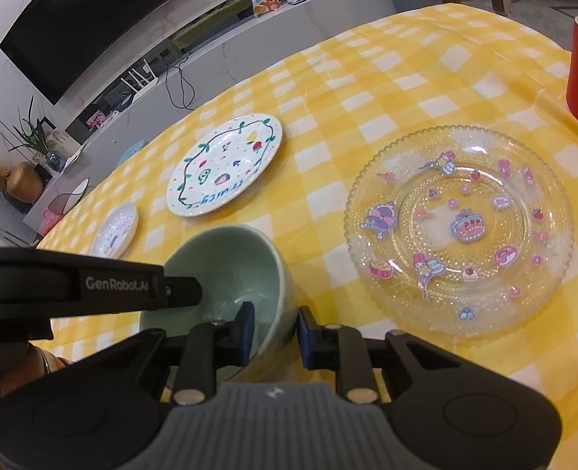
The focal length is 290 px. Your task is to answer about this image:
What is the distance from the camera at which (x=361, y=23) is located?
1.287 metres

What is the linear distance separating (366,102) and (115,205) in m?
0.394

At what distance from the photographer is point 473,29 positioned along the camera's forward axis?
10.91 inches

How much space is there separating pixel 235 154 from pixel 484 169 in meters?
0.240

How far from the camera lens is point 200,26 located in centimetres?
139.8

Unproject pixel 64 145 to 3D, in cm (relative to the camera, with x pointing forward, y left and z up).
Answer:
(164.3, 164.1, 67.5)

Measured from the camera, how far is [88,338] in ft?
0.869

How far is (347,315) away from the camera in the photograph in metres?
0.164

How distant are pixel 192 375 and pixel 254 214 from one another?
0.192 metres

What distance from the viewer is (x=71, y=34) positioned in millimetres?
1076

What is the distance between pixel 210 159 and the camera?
1.069 feet

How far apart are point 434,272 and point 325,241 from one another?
0.251ft

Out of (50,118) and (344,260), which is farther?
(50,118)

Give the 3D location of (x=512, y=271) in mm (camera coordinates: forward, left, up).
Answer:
(130, -127, -20)

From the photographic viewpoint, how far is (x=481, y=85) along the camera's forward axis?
0.214 meters

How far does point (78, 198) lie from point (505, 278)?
1.844m

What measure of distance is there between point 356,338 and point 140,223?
12.90 inches

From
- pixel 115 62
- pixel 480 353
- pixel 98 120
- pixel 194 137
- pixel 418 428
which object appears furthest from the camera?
pixel 98 120

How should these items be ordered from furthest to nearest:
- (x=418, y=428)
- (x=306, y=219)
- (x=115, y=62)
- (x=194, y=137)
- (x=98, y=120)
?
1. (x=98, y=120)
2. (x=115, y=62)
3. (x=194, y=137)
4. (x=306, y=219)
5. (x=418, y=428)

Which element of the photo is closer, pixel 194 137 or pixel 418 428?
pixel 418 428

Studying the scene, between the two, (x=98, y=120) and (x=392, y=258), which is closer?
(x=392, y=258)

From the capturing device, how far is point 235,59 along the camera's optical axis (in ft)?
4.528

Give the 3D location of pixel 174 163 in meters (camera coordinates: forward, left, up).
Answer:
(0.382, 0.159, 0.101)
